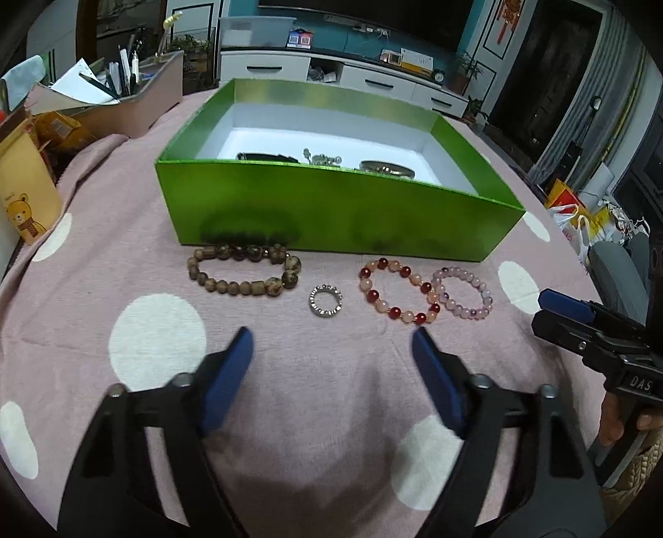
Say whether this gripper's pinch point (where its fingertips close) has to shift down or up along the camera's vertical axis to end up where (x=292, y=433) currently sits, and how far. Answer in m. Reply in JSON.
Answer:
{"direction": "down", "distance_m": 0.057}

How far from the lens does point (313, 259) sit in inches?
7.29

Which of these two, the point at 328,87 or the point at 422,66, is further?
the point at 422,66

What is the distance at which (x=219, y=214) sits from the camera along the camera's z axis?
0.150 m

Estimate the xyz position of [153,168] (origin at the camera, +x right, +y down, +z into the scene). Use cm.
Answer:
(-19.4, -10.2, 21.4)

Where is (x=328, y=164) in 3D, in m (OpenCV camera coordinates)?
(-0.003, -0.102, 0.251)

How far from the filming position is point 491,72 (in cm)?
163.5

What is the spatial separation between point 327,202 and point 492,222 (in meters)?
0.135

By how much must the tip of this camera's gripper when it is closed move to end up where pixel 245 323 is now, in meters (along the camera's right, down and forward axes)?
(-0.052, 0.002, 0.015)

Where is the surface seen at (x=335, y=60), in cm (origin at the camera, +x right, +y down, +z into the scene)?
(3.2, -143.0, 138.8)

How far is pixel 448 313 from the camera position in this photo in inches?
7.12

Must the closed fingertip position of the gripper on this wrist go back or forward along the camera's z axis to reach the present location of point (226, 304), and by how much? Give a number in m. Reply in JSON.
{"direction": "forward", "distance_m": 0.019}

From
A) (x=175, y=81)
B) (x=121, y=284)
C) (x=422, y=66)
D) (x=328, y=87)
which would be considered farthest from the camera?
(x=422, y=66)

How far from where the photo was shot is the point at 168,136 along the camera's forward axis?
10.06 inches

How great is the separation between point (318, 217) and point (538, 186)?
2.304 metres

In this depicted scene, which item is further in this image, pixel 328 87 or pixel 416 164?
pixel 416 164

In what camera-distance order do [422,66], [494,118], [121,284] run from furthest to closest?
[494,118]
[422,66]
[121,284]

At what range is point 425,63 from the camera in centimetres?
159.7

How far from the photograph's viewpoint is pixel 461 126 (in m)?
0.540

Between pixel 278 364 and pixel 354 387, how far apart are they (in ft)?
0.151

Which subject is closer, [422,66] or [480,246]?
[480,246]

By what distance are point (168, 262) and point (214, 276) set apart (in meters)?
0.040

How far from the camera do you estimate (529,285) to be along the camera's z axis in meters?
0.223

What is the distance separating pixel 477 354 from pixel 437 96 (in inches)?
87.38

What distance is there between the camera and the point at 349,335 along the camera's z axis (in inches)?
6.10

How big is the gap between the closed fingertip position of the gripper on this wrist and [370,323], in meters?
0.042

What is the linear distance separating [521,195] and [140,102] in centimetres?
64.9
